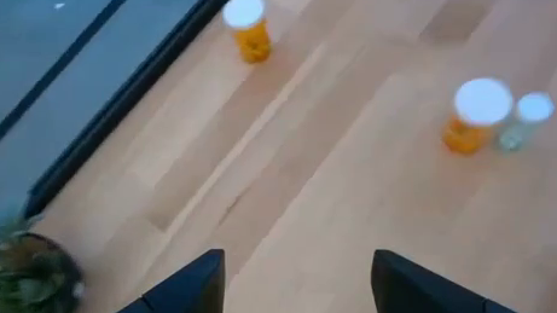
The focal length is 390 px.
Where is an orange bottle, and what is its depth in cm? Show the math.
Position in the image: (482, 98)
Endpoints: (465, 154), (491, 78)
Apparent size = √((491 − 465)² + (154 − 78)²) = 80 px
Actual size ≈ 7.4 cm
Depth = focal length × actual size / apparent size = 390 × 7.4 / 80 = 36.1 cm
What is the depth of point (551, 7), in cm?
42.4
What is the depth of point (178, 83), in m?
0.49
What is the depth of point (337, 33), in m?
0.47
